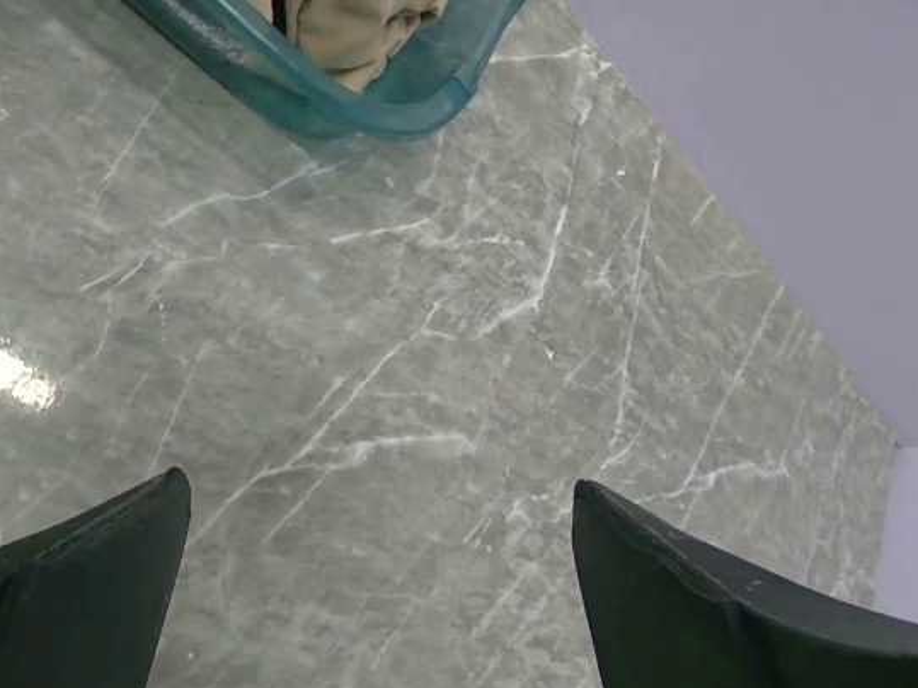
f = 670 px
Question for the scene: gripper goes 55 cm ahead in its facing direction — is the tan cloth at (351, 38) still beyond it? Yes or no? no
To center the gripper on the tan cloth at (351, 38), go left or right? From the hand's current position, the tan cloth at (351, 38) is to the left.
